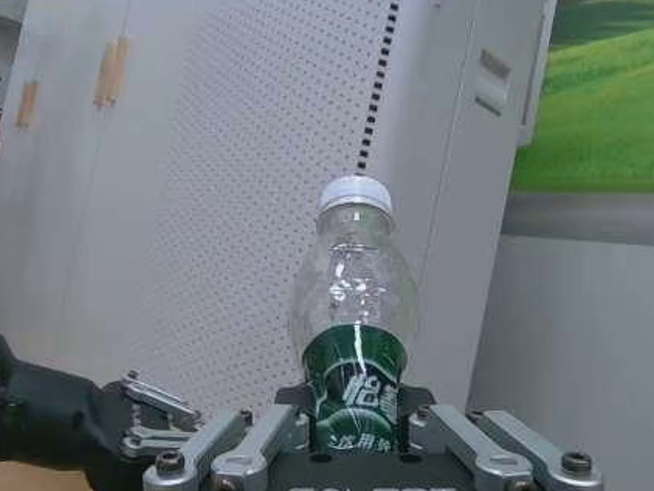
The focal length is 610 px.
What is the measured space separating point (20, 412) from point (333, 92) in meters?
0.58

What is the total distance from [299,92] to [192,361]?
0.43m

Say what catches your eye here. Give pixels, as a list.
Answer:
- bottle (357, 305)

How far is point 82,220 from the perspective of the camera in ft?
4.89

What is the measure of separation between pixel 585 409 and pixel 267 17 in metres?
0.82

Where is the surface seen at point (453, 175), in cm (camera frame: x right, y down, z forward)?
(16.6, -9.2, 80.4)

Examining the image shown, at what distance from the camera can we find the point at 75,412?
0.32 meters

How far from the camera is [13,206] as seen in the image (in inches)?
80.15

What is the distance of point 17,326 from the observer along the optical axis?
5.651 feet

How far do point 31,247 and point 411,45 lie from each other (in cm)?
144.4

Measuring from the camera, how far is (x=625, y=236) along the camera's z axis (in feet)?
3.33

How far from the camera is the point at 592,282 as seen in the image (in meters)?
1.04

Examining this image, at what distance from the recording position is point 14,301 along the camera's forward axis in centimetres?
179.7

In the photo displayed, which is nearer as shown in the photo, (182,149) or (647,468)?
(647,468)

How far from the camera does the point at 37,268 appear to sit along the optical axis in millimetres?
1691

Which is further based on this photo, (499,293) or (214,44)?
(499,293)

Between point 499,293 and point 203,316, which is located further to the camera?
point 499,293

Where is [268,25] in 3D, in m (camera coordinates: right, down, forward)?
(-0.089, -0.337, 0.935)
